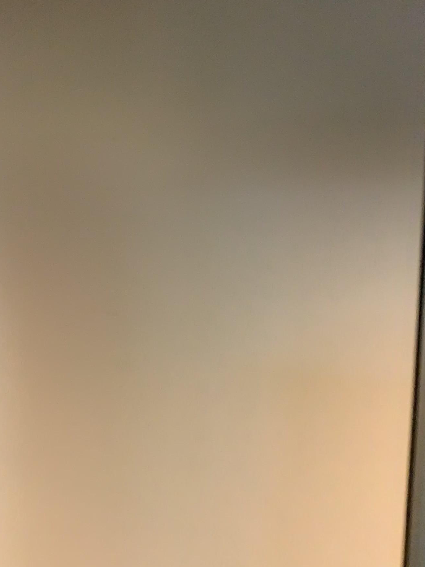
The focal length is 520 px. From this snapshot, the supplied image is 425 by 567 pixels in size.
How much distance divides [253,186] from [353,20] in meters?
0.26

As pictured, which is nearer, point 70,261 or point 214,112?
point 214,112

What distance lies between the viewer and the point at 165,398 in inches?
34.7

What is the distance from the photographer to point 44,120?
3.22ft

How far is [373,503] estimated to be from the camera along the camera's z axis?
28.1 inches

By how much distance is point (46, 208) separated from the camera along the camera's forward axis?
3.27 feet

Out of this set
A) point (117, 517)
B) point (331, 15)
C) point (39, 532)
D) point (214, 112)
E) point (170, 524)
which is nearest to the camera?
point (331, 15)

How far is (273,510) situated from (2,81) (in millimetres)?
944

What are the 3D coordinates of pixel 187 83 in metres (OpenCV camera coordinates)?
(-0.04, -0.32, 0.81)

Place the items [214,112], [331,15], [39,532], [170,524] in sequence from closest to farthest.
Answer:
[331,15]
[214,112]
[170,524]
[39,532]

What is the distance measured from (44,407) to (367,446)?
64cm

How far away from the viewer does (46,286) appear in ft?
3.32

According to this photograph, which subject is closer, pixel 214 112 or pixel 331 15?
pixel 331 15

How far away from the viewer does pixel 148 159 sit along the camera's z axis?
862 millimetres

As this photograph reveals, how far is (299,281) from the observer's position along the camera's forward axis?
74 centimetres

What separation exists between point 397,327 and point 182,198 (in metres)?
0.38

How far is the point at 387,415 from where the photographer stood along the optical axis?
69 centimetres

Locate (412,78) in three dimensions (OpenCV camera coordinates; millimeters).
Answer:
(250, -256, 645)

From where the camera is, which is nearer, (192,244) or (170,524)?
(192,244)

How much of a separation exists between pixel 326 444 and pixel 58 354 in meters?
0.54

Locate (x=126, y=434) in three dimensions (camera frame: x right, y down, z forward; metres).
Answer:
(-0.15, 0.27, 0.93)

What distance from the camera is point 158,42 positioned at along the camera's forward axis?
0.83m

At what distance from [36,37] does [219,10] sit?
405mm
